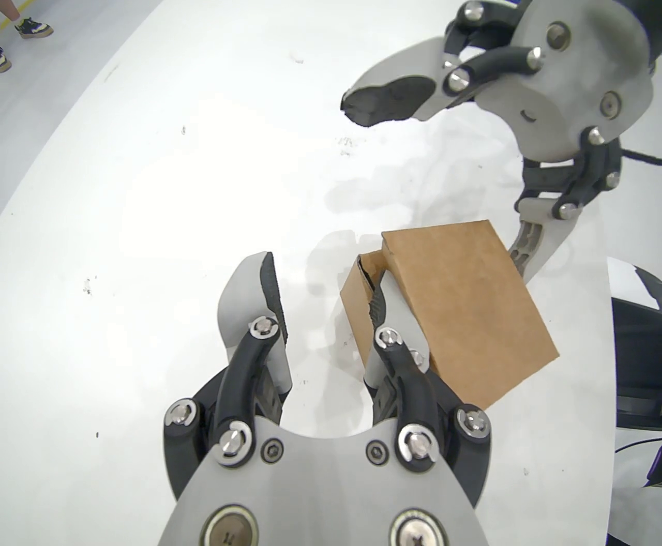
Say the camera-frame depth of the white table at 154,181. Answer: 0.228 metres.
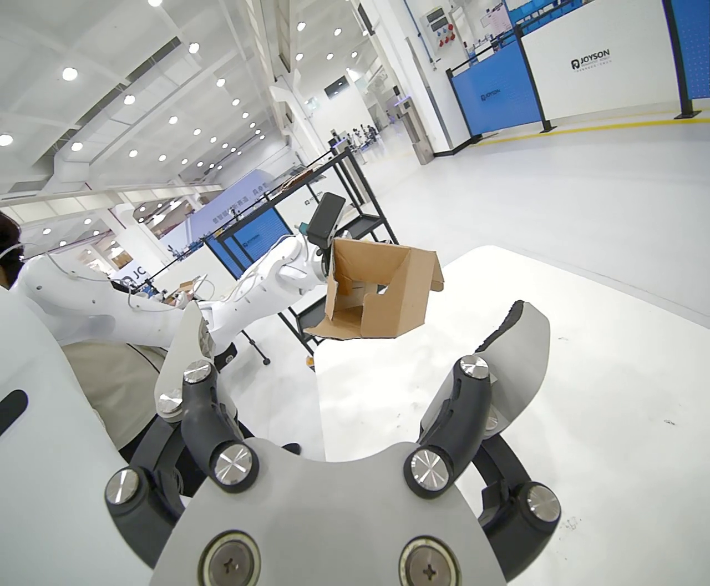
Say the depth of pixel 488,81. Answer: 3.106 metres.
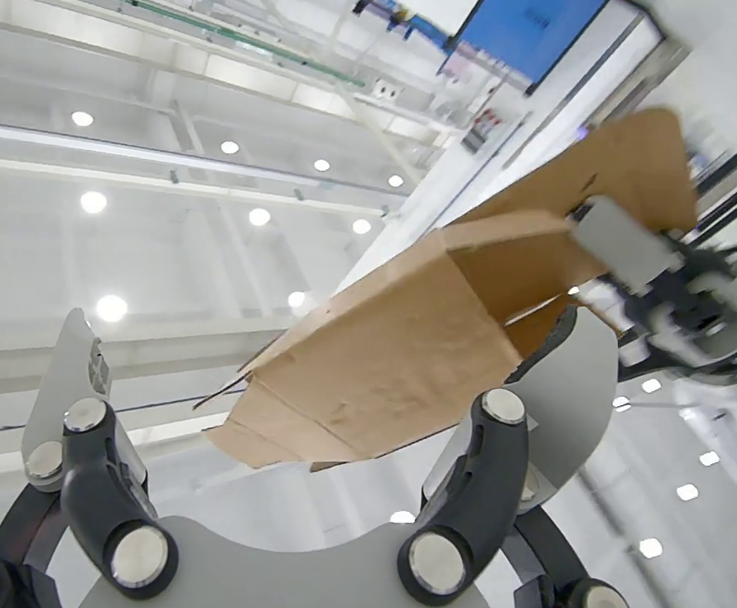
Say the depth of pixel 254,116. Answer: 4.666 metres.
